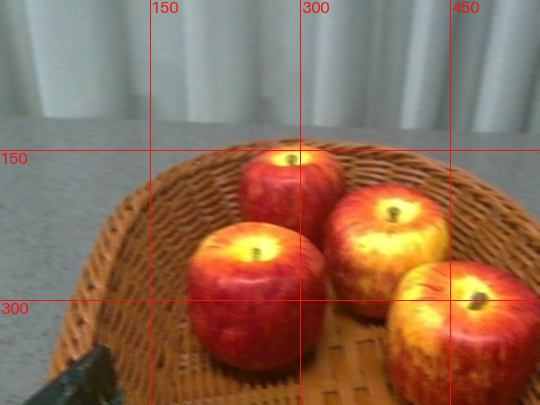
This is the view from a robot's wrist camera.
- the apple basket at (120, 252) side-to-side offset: 10.0 centimetres left
